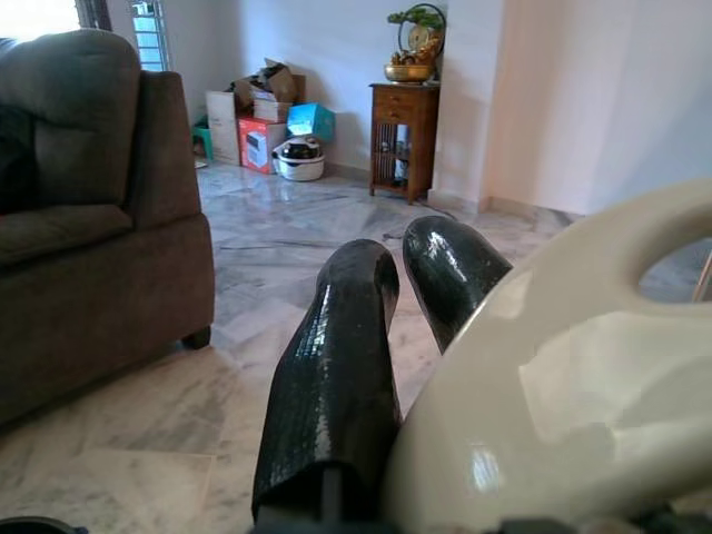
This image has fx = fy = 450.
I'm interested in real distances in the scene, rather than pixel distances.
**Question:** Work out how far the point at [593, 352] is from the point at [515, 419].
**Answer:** 1.6 centimeters.

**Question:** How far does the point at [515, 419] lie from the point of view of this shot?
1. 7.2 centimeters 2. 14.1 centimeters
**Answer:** 1

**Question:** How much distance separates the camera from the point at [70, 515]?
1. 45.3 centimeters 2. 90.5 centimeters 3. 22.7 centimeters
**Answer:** 2

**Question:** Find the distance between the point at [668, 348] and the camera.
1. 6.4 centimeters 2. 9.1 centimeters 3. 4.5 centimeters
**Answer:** 1

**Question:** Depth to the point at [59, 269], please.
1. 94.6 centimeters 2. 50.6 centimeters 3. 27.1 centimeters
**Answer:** 1

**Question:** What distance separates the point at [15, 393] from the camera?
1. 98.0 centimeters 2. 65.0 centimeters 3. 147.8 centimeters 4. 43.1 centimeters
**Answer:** 1

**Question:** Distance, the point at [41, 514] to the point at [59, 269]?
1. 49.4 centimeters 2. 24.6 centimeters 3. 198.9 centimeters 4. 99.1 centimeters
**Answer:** 1

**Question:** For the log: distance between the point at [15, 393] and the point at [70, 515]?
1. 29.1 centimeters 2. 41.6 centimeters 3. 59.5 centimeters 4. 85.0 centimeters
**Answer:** 1

